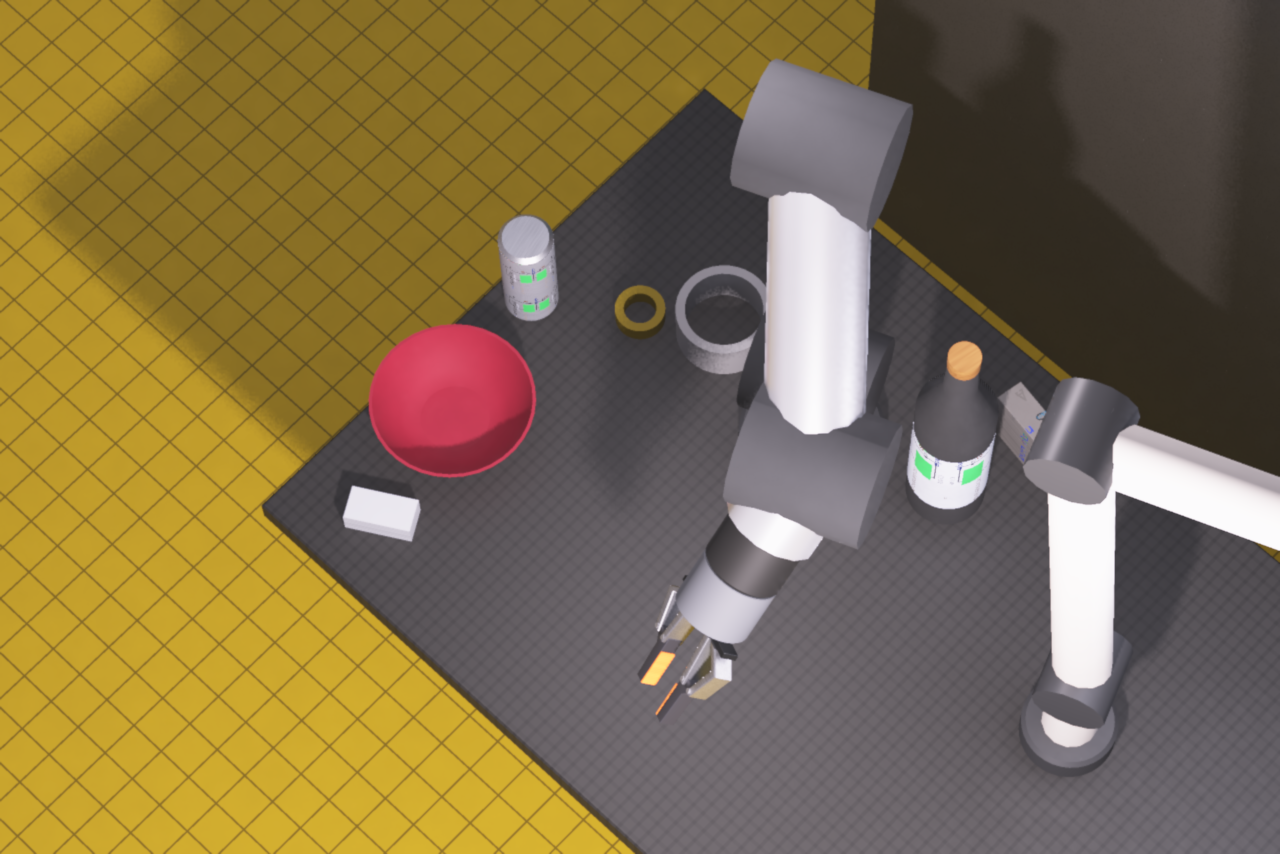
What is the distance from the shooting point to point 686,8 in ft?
14.960

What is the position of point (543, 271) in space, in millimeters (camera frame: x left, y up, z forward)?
(92, 148, 3566)

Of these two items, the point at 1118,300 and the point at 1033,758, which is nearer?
the point at 1033,758

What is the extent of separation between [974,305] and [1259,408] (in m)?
0.468

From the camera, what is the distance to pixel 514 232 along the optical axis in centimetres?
354.9

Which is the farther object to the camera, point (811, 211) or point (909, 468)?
point (909, 468)

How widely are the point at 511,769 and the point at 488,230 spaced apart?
0.671 metres

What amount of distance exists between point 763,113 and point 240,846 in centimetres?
149.3

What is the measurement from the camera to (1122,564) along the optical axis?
11.641ft

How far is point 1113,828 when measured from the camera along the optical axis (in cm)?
344.5

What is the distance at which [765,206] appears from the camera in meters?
3.705

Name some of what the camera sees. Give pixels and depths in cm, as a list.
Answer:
- can [528, 267]: 354.6 cm

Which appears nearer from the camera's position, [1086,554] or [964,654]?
[1086,554]

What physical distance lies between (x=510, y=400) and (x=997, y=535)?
0.484 metres

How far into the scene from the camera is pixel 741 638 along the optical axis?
122.41 inches

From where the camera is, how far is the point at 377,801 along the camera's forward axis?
416.5 centimetres

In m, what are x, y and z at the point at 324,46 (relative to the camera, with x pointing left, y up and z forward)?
(0.383, 0.461, 4.547)

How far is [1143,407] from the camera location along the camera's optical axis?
13.991ft
